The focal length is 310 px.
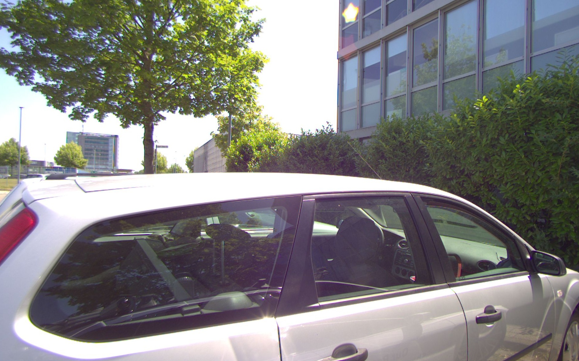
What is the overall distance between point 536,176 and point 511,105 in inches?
42.9

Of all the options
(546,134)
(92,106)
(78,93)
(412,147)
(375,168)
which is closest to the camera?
(546,134)

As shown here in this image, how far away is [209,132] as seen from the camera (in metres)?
19.9

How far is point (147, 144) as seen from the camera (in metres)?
9.12

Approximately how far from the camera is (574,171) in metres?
3.56

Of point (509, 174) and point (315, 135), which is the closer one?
point (509, 174)

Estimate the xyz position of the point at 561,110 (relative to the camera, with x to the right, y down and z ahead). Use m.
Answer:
(3.76, -0.93, 4.24)

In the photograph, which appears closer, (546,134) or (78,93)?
(546,134)

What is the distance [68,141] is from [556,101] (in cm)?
9060

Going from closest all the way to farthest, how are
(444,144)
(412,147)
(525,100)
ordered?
(525,100), (444,144), (412,147)

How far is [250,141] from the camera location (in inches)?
522

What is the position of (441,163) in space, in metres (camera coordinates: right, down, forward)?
(2.77, -0.30, 5.63)

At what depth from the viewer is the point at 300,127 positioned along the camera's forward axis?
1006 cm

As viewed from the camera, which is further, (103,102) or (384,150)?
(103,102)

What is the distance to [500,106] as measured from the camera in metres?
4.81

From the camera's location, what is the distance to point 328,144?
931 centimetres

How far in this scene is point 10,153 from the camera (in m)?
68.9

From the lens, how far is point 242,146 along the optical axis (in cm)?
1311

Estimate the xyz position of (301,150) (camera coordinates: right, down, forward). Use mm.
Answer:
(379, -885, 9392)

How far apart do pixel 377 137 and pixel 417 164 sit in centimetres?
141

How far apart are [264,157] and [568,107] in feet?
28.9

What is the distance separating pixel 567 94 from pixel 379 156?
388cm

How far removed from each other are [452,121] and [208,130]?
54.1ft
